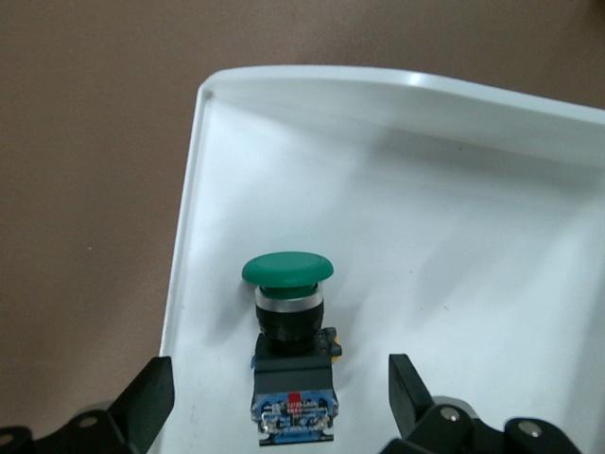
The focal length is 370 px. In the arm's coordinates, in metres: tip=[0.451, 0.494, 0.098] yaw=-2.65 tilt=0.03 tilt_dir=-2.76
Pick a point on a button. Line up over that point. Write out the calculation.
Button: pixel (288, 350)
Spot straight below the gripper: (282, 334)
Error right in the image ~ 0.003 m
Error up in the image ~ -0.009 m
Image right, in the arm's axes = (cos(yaw), sin(yaw)) = (cos(-2.65), sin(-2.65)) = (-0.882, -0.472)
Image up, in the arm's axes = (-sin(yaw), cos(yaw)) = (0.472, -0.882)
Move = error right * image right + error up * image up = 0.003 * (-0.882, -0.472) + (-0.009) * (0.472, -0.882) = (-0.007, 0.007) m
New position = tip + move = (0.451, 0.494) + (-0.007, 0.007) = (0.444, 0.501) m
Length of the move = sqrt((-0.007)**2 + 0.007**2) = 0.010 m
Lined up to begin with (within 0.02 m)? 0.010 < 0.02, so yes
